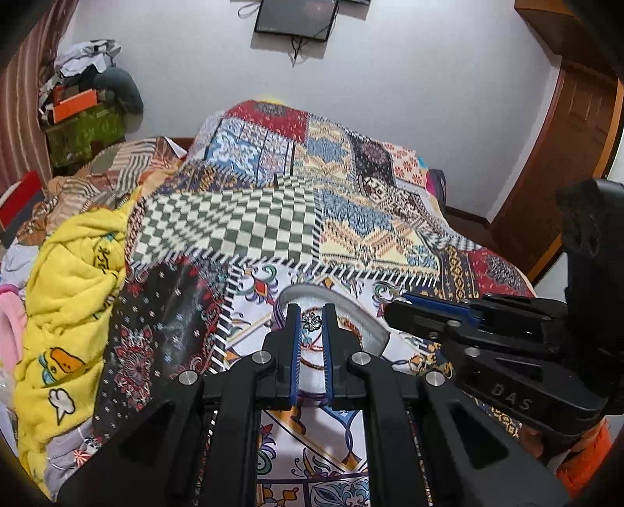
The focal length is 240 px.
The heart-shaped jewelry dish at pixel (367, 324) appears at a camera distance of 20 centimeters.
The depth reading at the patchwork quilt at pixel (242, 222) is 26 centimeters.
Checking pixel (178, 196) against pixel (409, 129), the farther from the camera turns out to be pixel (409, 129).
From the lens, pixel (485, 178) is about 162 centimeters away.
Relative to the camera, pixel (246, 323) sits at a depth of 20 centimeters.
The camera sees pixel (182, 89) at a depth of 104 centimeters.
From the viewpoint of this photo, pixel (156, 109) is 109 centimeters away.
